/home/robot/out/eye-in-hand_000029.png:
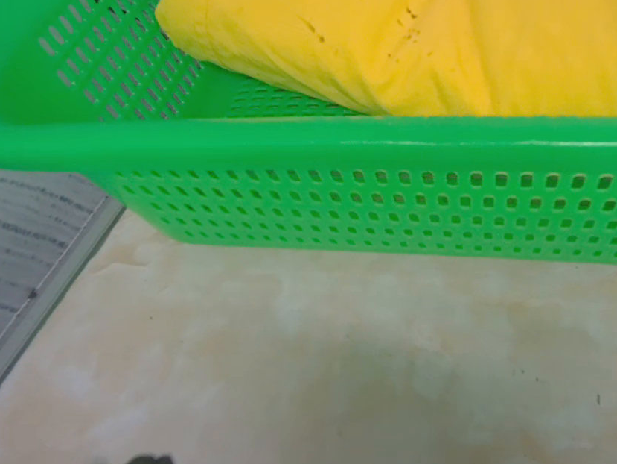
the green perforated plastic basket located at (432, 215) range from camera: 17.2 cm
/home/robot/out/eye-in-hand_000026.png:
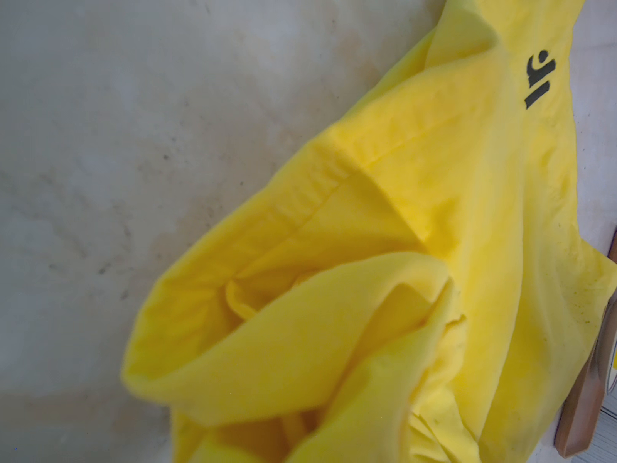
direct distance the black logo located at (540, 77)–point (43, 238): 27.4 cm
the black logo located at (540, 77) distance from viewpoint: 18.1 cm
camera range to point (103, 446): 7.3 cm
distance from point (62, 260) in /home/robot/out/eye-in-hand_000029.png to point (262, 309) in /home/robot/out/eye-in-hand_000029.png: 14.6 cm
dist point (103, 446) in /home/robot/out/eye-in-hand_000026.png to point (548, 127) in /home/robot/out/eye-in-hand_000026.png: 30.9 cm
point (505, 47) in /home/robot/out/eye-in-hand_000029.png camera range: 18.1 cm
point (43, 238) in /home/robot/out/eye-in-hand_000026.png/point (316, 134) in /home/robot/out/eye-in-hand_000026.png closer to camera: point (43, 238) in /home/robot/out/eye-in-hand_000026.png
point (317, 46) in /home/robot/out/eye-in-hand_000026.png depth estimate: 9.3 cm
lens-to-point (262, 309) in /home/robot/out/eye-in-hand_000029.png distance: 21.4 cm
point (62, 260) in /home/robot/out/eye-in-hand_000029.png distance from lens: 30.2 cm
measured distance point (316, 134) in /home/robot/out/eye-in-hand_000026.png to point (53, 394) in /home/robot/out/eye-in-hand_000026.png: 10.4 cm
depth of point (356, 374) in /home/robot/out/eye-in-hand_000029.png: 19.0 cm
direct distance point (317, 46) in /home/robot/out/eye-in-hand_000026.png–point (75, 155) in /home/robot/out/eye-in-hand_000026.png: 8.0 cm
